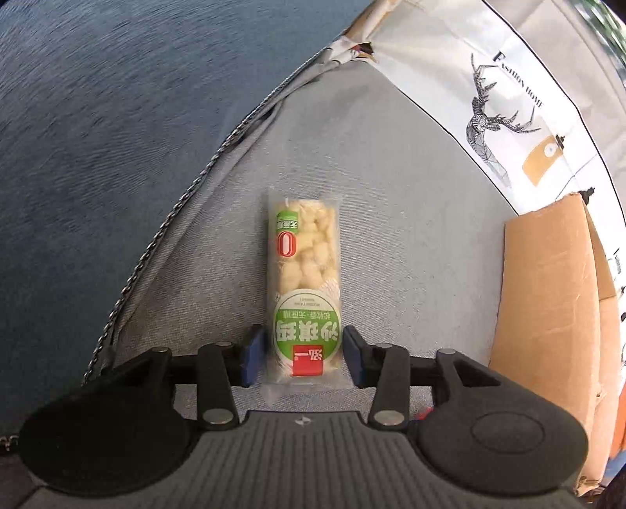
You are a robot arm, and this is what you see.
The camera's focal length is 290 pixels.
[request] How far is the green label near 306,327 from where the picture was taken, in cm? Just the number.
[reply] 14
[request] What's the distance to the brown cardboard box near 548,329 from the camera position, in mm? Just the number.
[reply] 209
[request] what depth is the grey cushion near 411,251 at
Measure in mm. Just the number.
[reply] 241
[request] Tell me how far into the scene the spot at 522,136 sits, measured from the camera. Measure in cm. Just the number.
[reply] 38
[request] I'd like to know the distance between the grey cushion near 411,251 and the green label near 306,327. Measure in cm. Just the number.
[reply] 14
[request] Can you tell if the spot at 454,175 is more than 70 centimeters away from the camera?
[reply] No.
